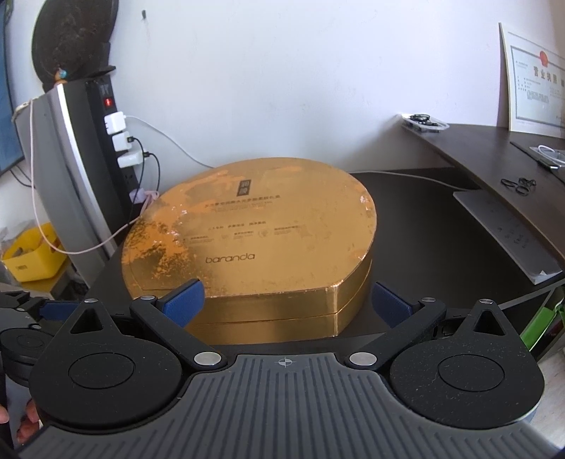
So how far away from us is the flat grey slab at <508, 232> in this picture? From the lens, the flat grey slab at <508, 232> is about 0.404 metres away.
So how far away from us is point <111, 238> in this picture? From the lens, point <111, 238> is about 0.588 metres away.
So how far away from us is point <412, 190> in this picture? From the lens, point <412, 190> is about 0.596 metres away.
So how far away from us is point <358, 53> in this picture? From the lens, point <358, 53> is about 0.524 metres away.
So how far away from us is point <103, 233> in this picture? From the lens, point <103, 233> is about 0.570 metres away.
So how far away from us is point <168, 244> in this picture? From the lens, point <168, 244> is about 0.351 metres away.
